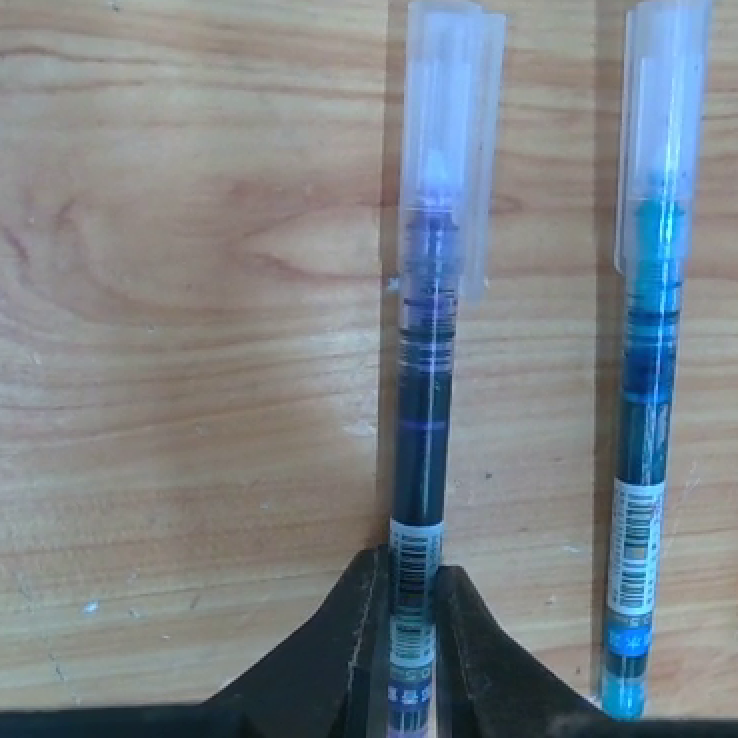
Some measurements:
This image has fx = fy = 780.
How far is the small translucent pen cap at <455, 39> beyond where the jaws currently end, along the gripper axis? No need to be exact. Roughly 5 centimeters ahead of the tips.
